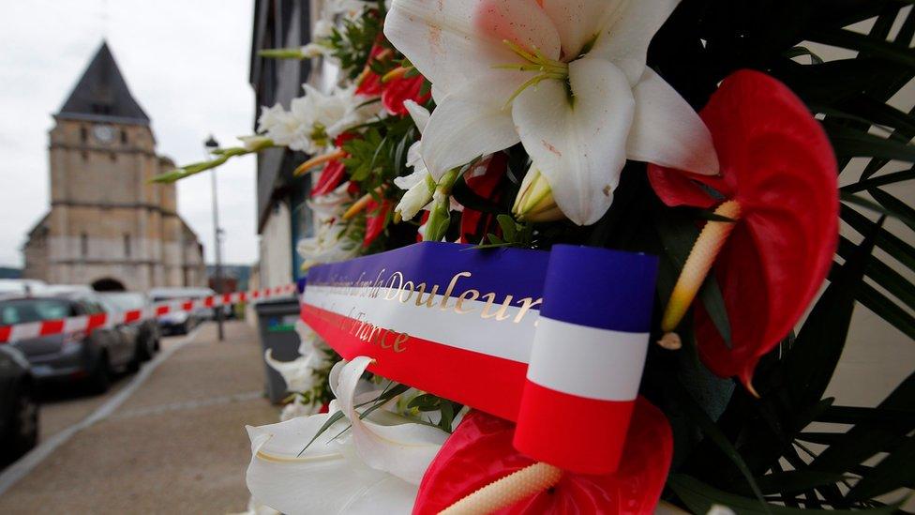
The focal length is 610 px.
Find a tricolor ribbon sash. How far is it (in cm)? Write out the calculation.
Pixel: (502, 335)
Edge pixels: (305, 287), (639, 369)
Apparent size = √((639 - 305)² + (369 - 287)²) = 344 px
Actual size ≈ 31.2 cm
Distance = focal length · actual size / apparent size = 610 · 31.2 / 344 = 55.3 cm
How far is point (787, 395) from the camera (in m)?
0.581
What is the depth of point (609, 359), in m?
0.446
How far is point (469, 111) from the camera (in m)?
0.574
